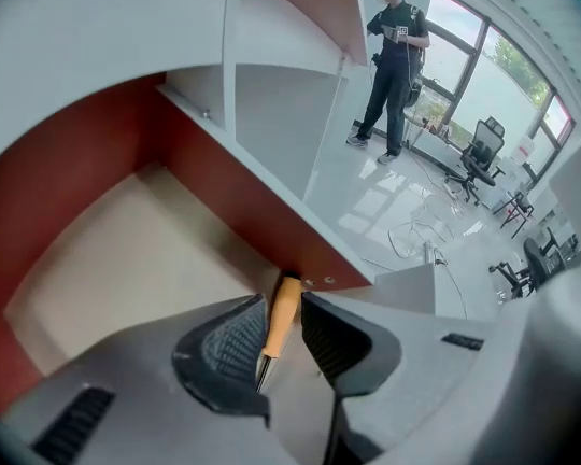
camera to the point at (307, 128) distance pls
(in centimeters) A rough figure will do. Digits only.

56

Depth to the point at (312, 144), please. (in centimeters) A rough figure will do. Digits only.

60

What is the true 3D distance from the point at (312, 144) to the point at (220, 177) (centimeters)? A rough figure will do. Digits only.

58

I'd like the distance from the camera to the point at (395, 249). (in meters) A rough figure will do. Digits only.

0.90

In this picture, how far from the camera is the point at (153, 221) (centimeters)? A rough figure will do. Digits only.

14

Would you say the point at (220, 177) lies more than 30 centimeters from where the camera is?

nope

